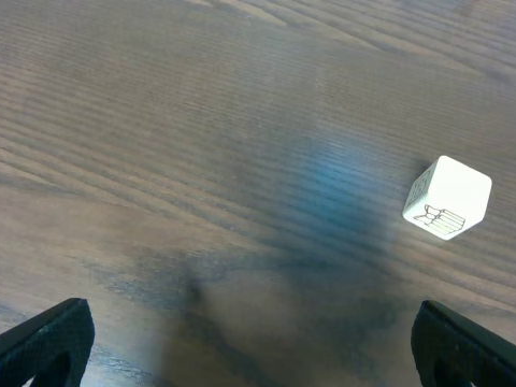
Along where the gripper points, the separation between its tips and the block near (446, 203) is 8.9 cm.
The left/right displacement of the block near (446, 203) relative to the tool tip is 10.3 cm to the right.
